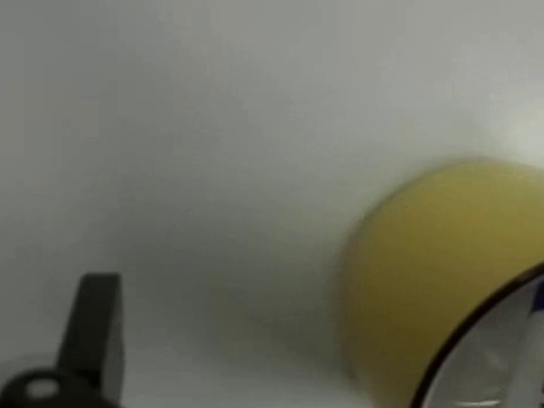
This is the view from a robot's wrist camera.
camera-to-surface at 482,210 distance (inches)	8.8
the surface at 214,179 distance from the surface at 482,210 (inches)	3.0
depth reading for the surface at 463,291 (inches)	7.7
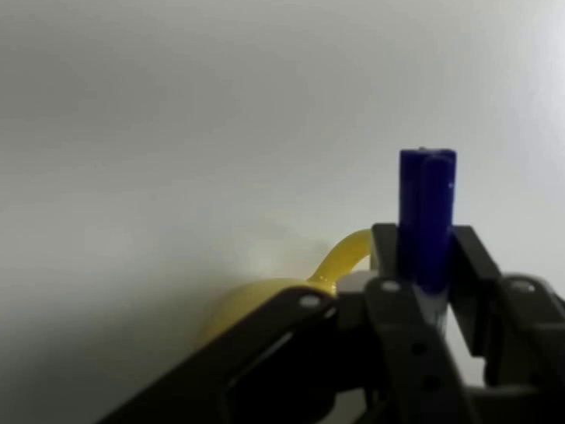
camera-to-marker at pixel 427,203 distance (inches)	5.7
the surface at 57,296 distance from the marker at pixel 427,203 (inches)	7.1
depth reading for the surface at 127,194 (inches)	10.4
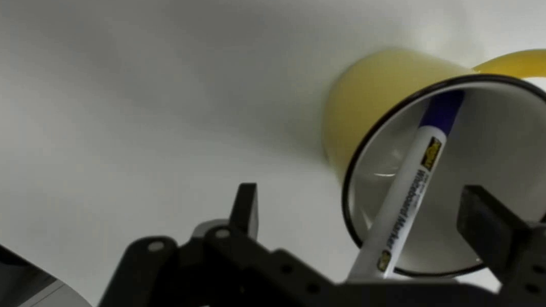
camera-to-surface at 448,194 distance (inches)	8.1
the marker at pixel 404,198 distance from the table at pixel 140,172 (inches)	6.4
depth reading for the marker at pixel 404,198 (inches)	5.9
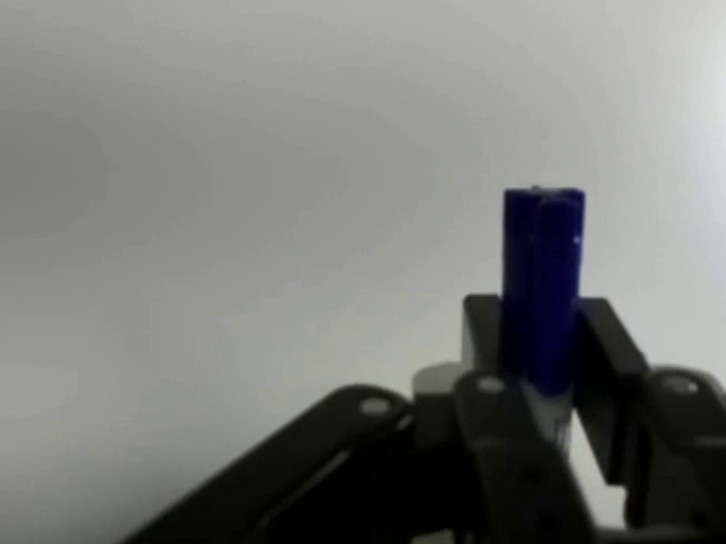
camera-to-surface at 687,37 distance (inches)	15.4
the surface at 167,534 distance from the purple cap at pixel 542,282 (inches)	3.1
depth reading for the purple cap at pixel 542,282 (inches)	5.7
